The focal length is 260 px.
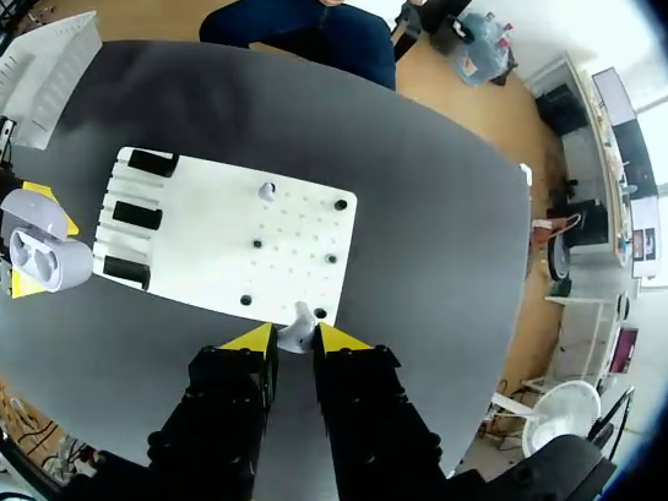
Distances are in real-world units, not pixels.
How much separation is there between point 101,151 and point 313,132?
11.14 inches

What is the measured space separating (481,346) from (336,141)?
1.272 ft

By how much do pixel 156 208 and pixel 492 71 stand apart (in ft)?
6.427

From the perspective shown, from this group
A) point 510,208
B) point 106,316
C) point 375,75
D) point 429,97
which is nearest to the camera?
point 106,316

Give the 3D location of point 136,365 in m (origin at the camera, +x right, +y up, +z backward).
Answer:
(-0.229, -0.146, -0.222)

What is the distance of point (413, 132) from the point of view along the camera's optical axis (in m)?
0.335

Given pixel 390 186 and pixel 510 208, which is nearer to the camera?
pixel 390 186

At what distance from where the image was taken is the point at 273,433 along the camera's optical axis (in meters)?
0.267

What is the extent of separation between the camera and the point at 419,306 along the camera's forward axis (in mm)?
325

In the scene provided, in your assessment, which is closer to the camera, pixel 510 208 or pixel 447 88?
pixel 510 208

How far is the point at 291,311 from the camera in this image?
272mm

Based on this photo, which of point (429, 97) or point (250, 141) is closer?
point (250, 141)

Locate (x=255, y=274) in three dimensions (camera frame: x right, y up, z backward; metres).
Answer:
(-0.081, -0.026, -0.263)

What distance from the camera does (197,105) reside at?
0.252 meters

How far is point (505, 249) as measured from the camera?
38.4cm

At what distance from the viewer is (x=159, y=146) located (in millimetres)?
239

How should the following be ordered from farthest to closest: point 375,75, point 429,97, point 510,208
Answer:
point 429,97
point 375,75
point 510,208

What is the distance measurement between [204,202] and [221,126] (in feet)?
0.319

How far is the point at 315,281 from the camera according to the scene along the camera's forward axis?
0.280m

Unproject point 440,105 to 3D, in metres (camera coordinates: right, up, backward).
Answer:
(0.671, 0.850, -1.298)

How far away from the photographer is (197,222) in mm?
246

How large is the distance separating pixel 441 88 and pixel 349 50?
1066 millimetres

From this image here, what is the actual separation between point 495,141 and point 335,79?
1.676 meters
